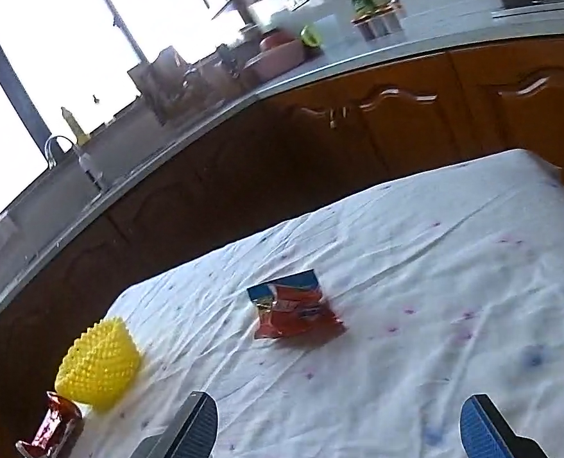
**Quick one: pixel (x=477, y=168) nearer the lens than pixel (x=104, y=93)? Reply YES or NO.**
YES

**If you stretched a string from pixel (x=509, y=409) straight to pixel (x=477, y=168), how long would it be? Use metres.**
0.29

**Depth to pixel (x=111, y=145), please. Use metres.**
1.72

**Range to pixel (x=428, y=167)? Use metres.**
1.00

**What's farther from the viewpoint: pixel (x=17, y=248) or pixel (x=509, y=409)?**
pixel (x=17, y=248)

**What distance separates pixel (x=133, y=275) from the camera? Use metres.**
1.37

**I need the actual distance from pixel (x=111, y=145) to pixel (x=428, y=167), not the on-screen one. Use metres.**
1.41

